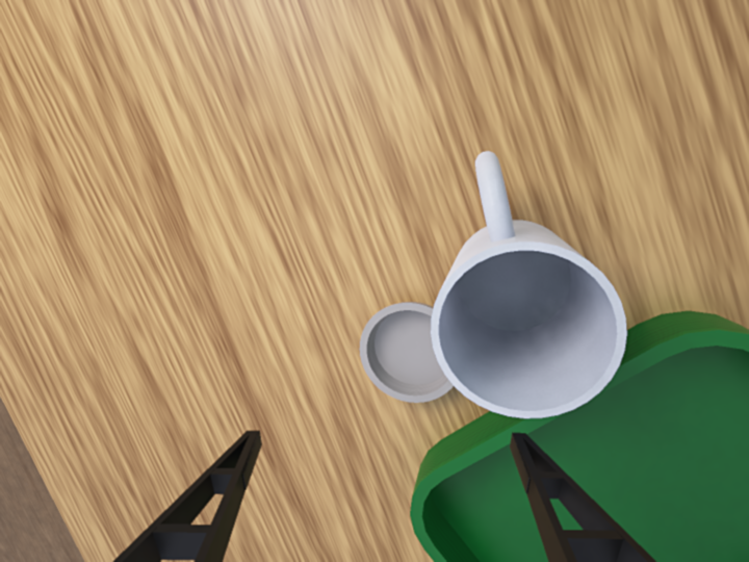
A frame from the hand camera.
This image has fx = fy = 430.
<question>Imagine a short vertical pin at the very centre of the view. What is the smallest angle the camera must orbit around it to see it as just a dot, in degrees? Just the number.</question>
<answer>20</answer>
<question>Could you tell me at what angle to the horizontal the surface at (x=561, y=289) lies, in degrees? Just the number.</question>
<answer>0</answer>
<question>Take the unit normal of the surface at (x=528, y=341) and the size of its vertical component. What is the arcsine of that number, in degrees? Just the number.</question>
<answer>0</answer>
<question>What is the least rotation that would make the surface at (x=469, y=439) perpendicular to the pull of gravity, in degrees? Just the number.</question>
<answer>90</answer>
